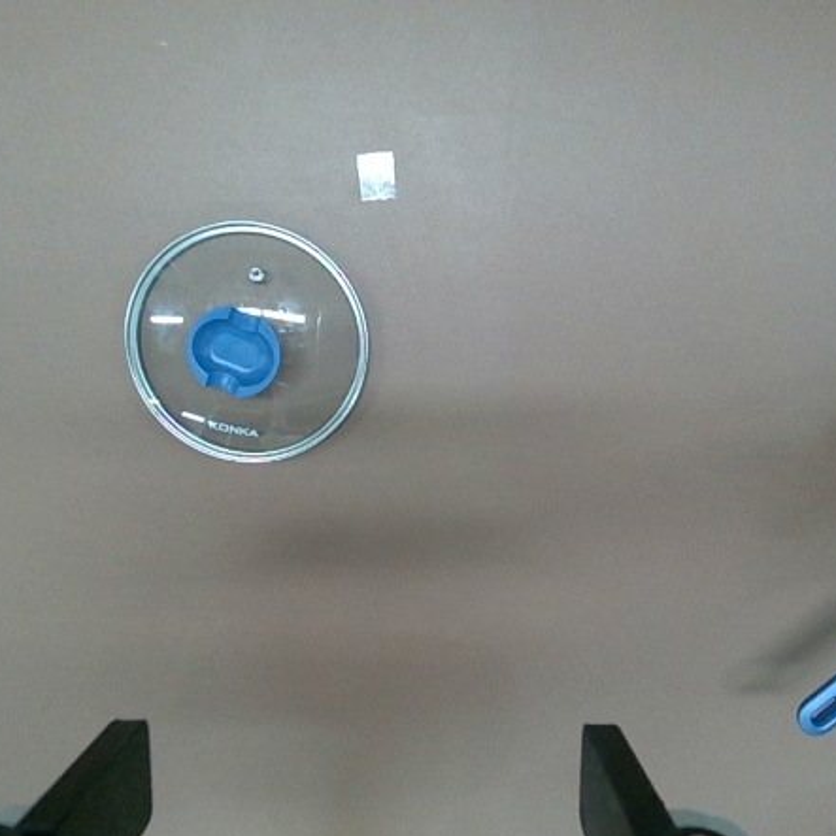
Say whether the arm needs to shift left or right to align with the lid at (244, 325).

Left.

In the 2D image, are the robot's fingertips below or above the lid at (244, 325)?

Below.

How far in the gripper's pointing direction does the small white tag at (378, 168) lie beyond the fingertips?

14.1 inches.

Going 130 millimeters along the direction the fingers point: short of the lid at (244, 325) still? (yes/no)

Yes.

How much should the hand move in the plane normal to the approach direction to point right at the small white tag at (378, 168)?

0.6 inches left, 9.2 inches up.

